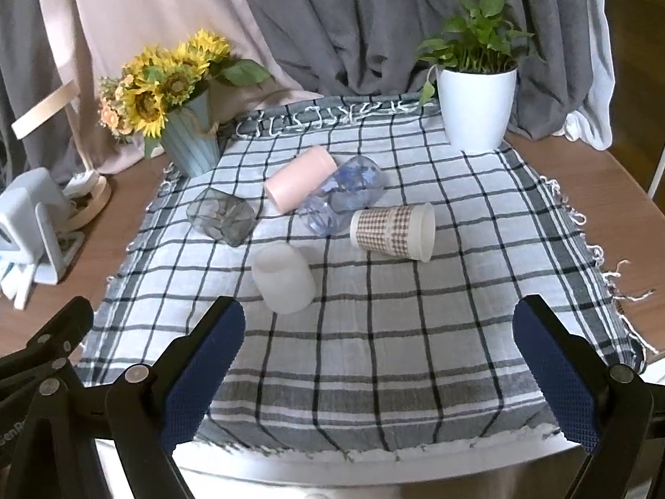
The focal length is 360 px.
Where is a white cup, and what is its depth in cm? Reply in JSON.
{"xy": [281, 273], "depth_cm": 36.5}
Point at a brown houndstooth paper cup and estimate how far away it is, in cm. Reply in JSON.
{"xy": [396, 231], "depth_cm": 40.6}
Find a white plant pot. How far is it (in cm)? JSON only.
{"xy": [477, 104], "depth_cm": 54.3}
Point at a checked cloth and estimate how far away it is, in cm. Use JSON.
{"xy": [403, 354], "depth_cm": 34.1}
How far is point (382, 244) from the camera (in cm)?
41.9
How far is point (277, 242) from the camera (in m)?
0.49
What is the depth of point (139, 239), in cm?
52.1
